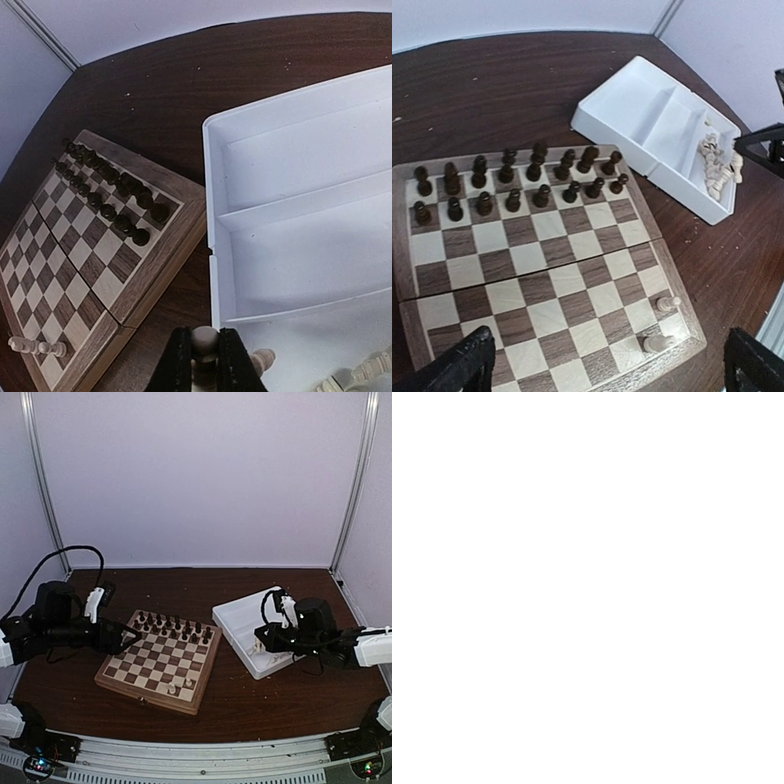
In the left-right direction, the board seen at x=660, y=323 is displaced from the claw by 5.4 centimetres right.
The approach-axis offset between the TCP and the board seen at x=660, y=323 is 13.1 centimetres.
